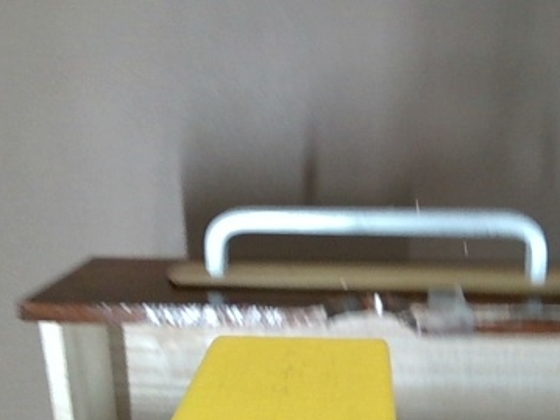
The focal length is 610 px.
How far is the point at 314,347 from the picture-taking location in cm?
16.0

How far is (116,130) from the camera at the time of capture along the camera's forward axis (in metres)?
0.449

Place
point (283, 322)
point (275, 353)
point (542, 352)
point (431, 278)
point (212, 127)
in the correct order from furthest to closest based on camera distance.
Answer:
point (212, 127)
point (542, 352)
point (431, 278)
point (283, 322)
point (275, 353)

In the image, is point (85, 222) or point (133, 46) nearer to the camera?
point (133, 46)

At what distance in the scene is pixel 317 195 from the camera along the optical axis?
441 mm

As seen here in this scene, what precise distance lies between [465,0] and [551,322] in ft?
0.775

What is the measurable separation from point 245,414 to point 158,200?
0.339 m

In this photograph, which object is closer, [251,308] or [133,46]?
[251,308]

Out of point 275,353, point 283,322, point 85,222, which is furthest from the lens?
point 85,222

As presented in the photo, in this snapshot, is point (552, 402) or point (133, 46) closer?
point (552, 402)

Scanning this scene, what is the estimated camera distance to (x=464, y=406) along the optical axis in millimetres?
332

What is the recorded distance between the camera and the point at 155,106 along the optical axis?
0.441 m

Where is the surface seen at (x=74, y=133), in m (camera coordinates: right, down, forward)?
(-0.148, -0.055, 0.454)

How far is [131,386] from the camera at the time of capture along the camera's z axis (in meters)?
0.357

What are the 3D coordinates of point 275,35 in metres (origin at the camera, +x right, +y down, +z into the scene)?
(-0.002, -0.117, 0.416)

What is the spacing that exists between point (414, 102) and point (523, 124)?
0.252 ft

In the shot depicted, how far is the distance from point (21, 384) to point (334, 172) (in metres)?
0.322

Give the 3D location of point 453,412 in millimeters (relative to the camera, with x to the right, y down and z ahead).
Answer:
(100, 117, 334)

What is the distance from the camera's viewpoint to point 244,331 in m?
0.272

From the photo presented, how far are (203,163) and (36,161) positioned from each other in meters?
0.125

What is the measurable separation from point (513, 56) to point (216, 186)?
0.226 m

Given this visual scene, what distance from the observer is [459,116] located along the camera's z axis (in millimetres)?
411

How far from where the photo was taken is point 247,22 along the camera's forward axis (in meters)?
0.416
